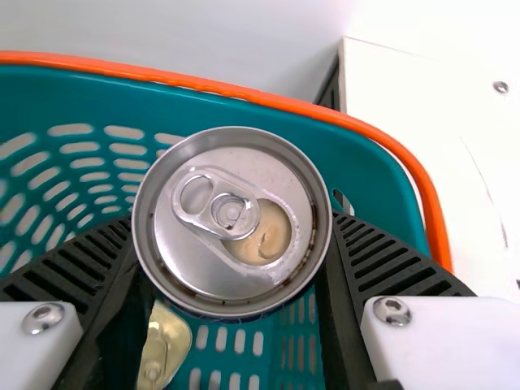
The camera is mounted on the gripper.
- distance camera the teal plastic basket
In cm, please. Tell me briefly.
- Maybe 23 cm.
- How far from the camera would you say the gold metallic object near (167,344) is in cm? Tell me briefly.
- I'd estimate 25 cm.
